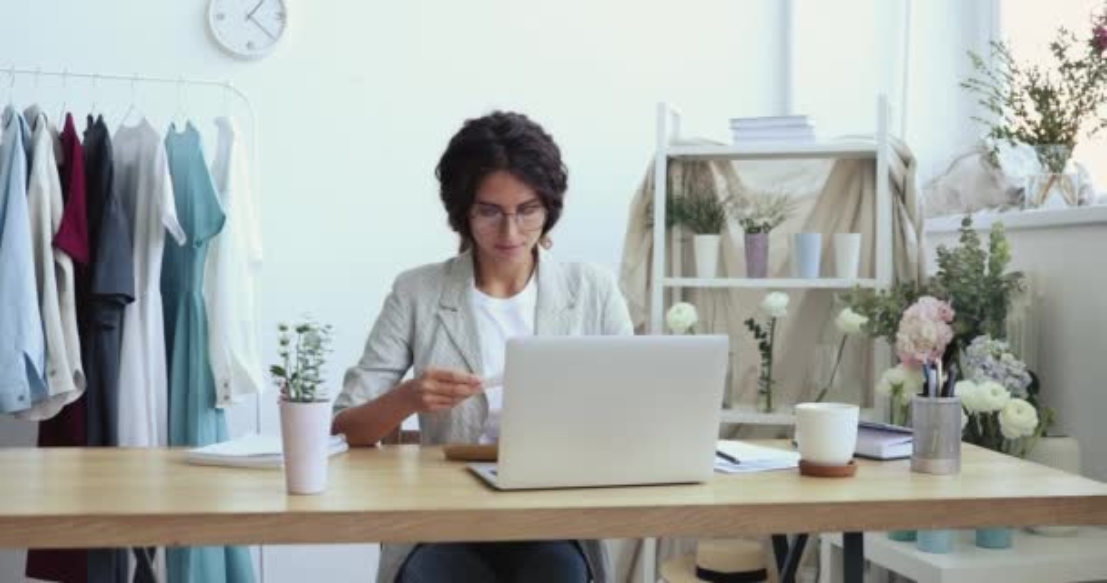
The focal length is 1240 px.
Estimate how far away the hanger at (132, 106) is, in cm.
373.0
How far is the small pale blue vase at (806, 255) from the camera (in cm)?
352.1
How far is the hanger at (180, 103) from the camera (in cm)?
378.7
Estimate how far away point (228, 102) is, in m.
3.828
